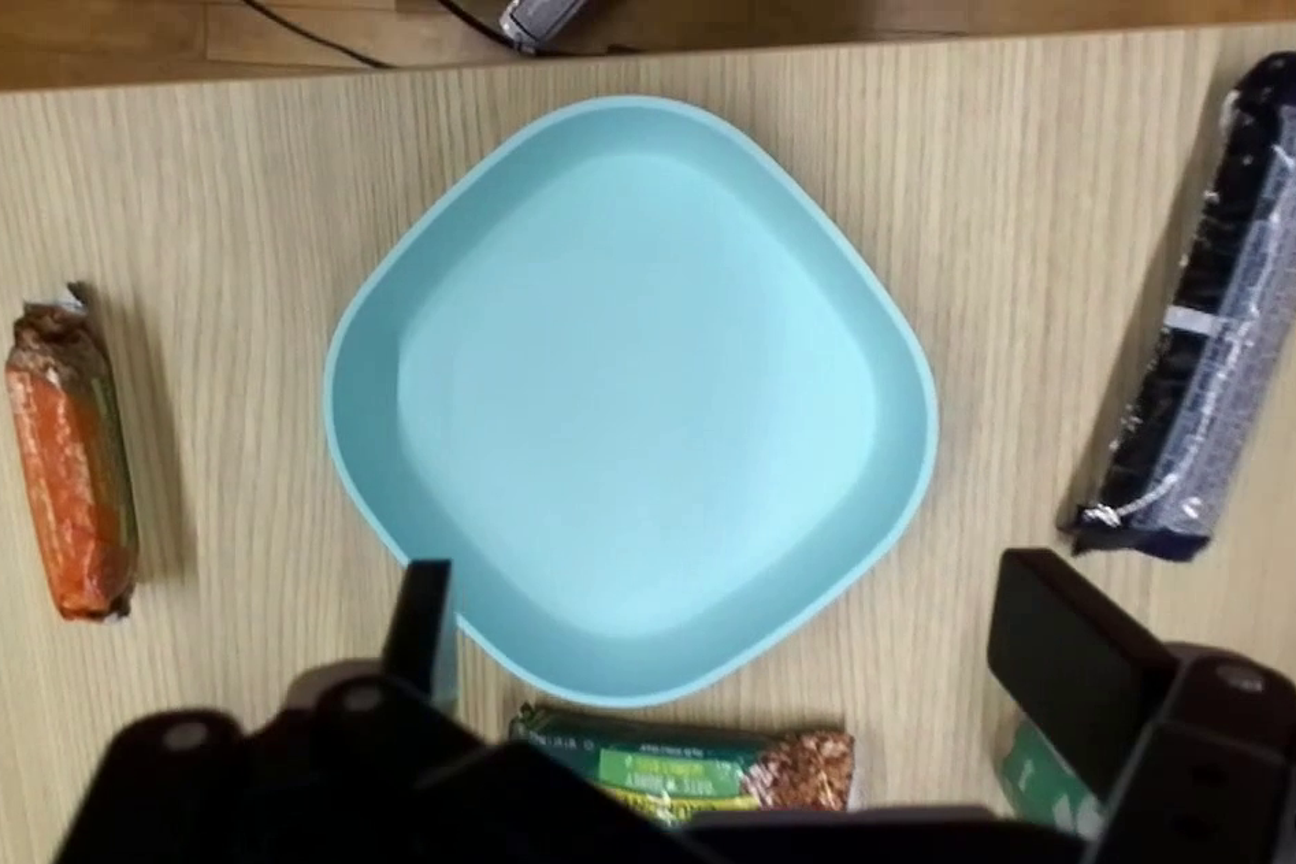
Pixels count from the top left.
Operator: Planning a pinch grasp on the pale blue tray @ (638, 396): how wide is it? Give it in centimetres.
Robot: 18.7
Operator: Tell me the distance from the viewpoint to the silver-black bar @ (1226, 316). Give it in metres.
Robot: 0.309
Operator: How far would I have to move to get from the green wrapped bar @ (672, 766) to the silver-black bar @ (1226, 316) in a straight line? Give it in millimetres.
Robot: 235
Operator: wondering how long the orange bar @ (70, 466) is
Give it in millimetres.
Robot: 120
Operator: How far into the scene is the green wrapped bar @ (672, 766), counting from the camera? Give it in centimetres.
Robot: 37.3
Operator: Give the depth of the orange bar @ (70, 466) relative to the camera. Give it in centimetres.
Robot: 36.6
